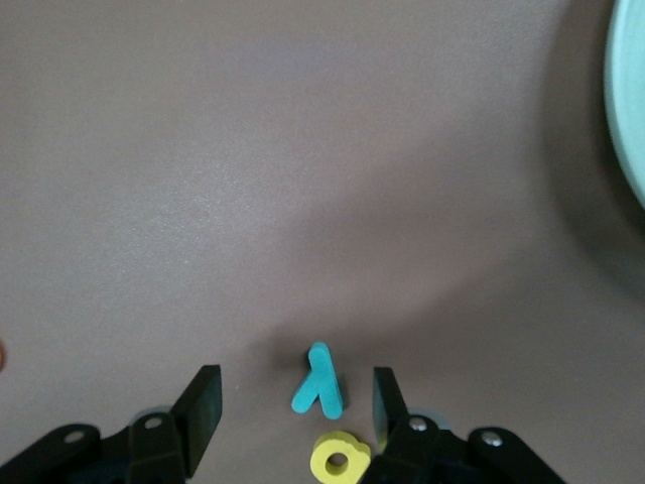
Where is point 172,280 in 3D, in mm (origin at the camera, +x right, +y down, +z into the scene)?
(-73, 18, 187)

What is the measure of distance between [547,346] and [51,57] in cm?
26.7

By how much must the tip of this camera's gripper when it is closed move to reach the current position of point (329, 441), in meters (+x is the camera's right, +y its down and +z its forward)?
(0.013, 0.033, 0.018)

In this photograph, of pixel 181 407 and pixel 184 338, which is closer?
pixel 181 407

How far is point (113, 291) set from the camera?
0.621 ft

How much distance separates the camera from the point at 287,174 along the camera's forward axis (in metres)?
0.179

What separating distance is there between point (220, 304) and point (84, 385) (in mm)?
84

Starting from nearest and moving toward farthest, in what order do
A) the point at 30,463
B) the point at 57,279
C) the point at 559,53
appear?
the point at 30,463
the point at 559,53
the point at 57,279

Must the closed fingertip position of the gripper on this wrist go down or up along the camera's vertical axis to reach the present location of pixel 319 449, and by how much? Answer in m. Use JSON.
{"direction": "down", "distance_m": 0.037}

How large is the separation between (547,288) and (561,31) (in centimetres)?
11.1

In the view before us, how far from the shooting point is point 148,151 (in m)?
0.182

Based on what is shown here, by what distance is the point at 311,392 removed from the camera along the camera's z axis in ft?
0.593

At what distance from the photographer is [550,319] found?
0.577ft

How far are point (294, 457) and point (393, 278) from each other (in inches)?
3.97

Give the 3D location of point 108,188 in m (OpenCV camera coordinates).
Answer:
(-0.104, -0.027, 0.185)

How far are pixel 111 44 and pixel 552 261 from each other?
0.738 feet

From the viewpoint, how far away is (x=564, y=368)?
0.178 metres

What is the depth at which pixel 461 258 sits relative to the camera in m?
0.176

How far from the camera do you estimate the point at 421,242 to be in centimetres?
17.7

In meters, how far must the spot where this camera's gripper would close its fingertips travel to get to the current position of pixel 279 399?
0.031

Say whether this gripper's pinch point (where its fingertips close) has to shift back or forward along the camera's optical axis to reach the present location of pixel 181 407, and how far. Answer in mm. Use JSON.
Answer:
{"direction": "back", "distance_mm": 41}

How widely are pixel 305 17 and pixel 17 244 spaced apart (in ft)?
0.579

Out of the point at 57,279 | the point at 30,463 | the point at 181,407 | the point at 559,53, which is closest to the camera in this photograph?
the point at 30,463

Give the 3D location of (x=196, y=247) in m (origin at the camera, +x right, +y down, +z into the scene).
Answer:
(-0.061, 0.002, 0.184)

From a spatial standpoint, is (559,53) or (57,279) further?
(57,279)

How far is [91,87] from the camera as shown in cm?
18.2

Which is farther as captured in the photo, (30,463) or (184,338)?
(184,338)
